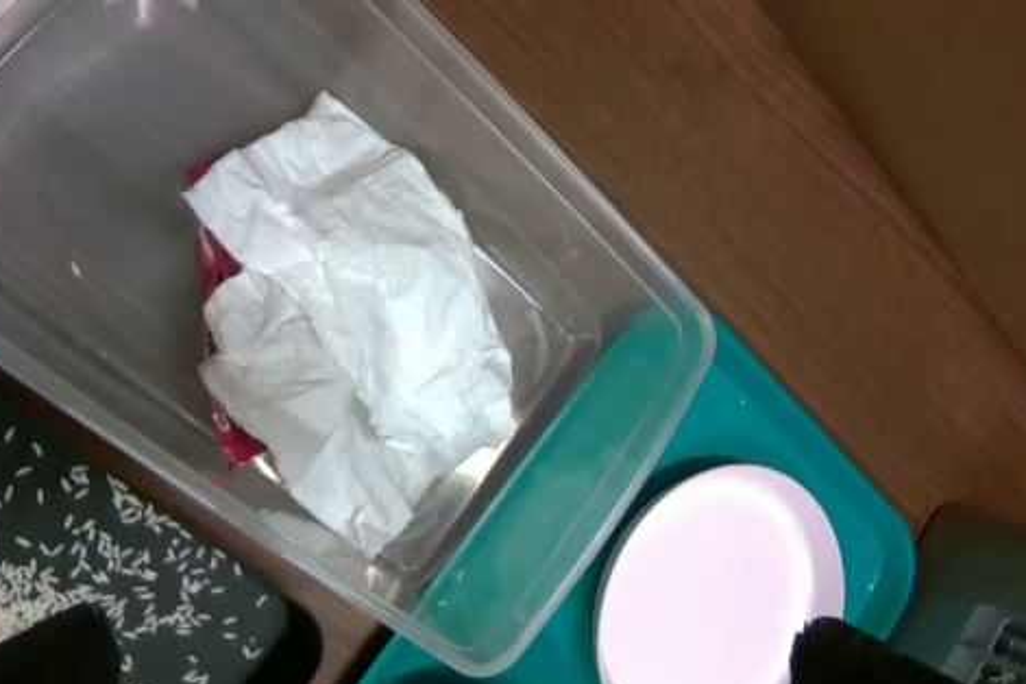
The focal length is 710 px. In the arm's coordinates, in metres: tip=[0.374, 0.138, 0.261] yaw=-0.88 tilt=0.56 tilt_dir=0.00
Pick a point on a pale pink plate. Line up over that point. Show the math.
Pale pink plate: at (724, 573)
Where the gripper would land: (263, 453)
Error right in the picture: about 0.286 m
Error up in the picture: about -0.090 m
Picture right, in the arm's axes = (cos(yaw), sin(yaw)) = (cos(-0.88), sin(-0.88)) = (0.637, -0.771)
Picture up, in the arm's axes = (-sin(yaw), cos(yaw)) = (0.771, 0.637)
Move = error right * picture right + error up * picture up = 0.286 * (0.637, -0.771) + (-0.090) * (0.771, 0.637) = (0.113, -0.278) m
Target = tip + move = (0.374, 0.138) + (0.113, -0.278) = (0.487, -0.140) m
Distance to move = sqrt(0.113^2 + (-0.278)^2) = 0.300 m
Lined up to begin with (within 0.02 m)? 0.300 >= 0.02, so no
